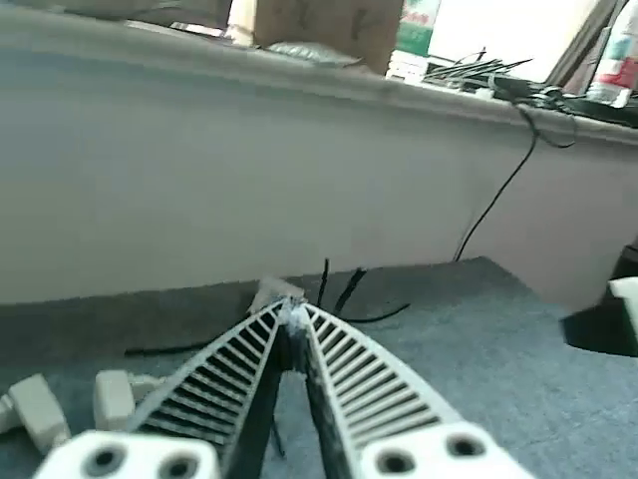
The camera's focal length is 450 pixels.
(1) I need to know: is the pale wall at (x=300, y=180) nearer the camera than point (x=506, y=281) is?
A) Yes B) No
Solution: A
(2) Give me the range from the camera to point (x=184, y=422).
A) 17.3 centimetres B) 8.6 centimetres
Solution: B
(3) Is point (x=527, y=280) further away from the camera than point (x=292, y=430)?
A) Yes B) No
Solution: A
